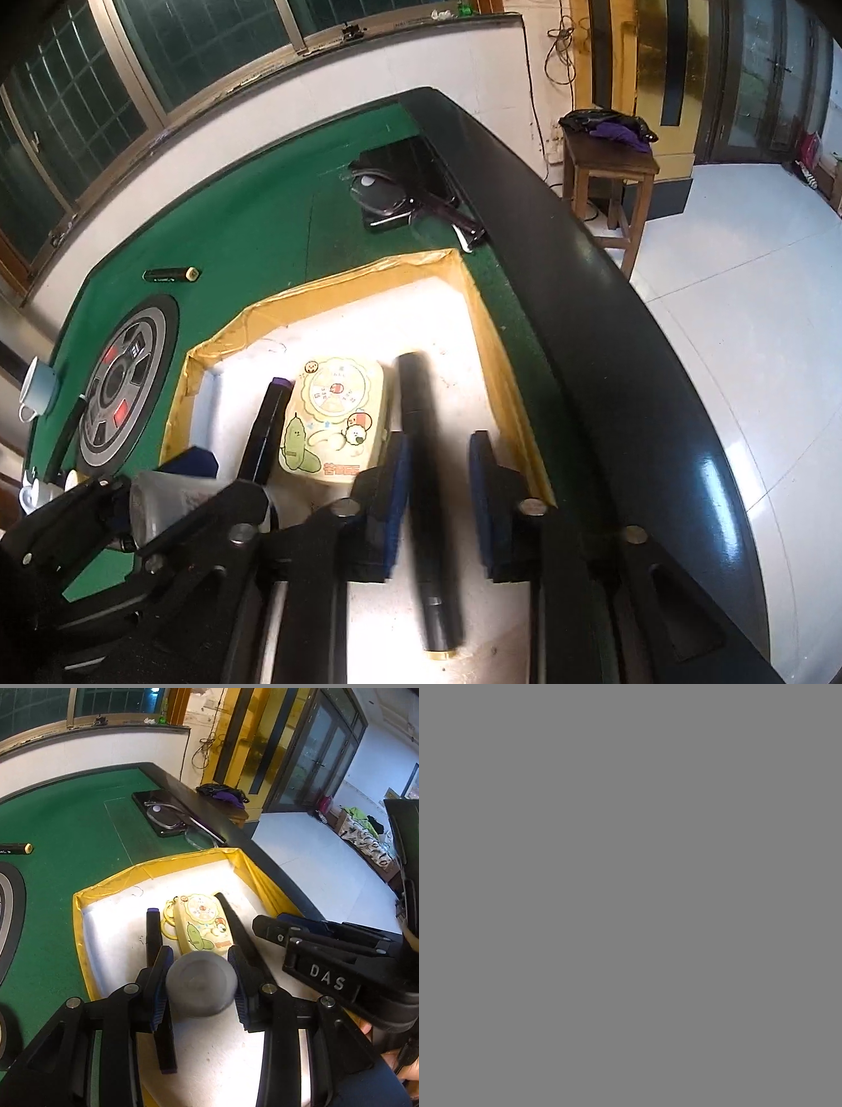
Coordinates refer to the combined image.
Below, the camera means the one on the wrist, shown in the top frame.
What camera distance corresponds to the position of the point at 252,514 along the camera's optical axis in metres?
0.100

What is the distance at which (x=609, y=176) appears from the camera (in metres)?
0.770

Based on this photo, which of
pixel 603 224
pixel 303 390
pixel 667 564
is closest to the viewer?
pixel 667 564

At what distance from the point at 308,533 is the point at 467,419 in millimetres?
96

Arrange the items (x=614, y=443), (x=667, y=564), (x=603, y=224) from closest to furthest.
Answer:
(x=667, y=564)
(x=614, y=443)
(x=603, y=224)

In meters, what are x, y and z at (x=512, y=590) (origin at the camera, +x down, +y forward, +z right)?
(0.100, 0.108, 0.037)

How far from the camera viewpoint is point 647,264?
1.074m

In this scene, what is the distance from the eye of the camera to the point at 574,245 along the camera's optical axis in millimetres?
215

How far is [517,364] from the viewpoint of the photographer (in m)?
0.176

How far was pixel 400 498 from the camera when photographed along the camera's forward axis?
3.60 inches

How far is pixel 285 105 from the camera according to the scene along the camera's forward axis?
90.8cm

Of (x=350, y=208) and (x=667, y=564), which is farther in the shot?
(x=350, y=208)

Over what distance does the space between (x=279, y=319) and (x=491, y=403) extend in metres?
0.127

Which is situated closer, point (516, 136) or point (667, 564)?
point (667, 564)

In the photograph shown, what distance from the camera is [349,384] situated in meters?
0.169

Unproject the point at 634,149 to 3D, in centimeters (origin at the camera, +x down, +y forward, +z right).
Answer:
(-58.9, 75.8, 63.1)

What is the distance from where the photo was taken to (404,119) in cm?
41.8

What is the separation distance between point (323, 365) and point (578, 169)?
0.914m

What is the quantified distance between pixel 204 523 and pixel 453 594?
10.1 cm

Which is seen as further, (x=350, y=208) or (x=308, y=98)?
(x=308, y=98)

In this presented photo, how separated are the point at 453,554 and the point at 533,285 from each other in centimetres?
15.6

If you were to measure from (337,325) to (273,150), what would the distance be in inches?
19.26

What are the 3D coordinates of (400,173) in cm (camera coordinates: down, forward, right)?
(-15.4, 28.5, -2.0)
